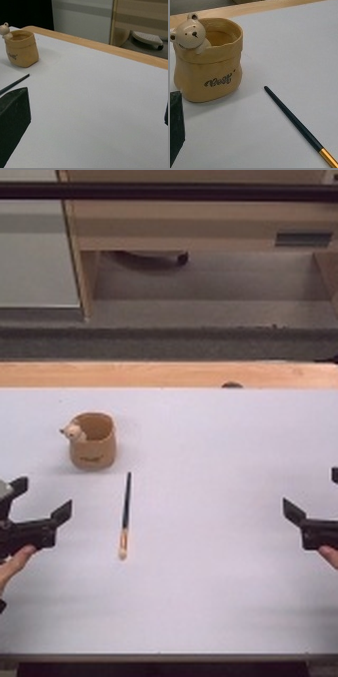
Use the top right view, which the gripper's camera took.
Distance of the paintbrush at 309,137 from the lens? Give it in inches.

9.3 inches

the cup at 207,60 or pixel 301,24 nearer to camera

the cup at 207,60

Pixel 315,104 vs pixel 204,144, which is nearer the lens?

pixel 204,144

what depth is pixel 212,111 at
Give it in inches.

10.1 inches

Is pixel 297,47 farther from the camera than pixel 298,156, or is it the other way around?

pixel 297,47

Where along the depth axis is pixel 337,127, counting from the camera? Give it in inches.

10.1 inches

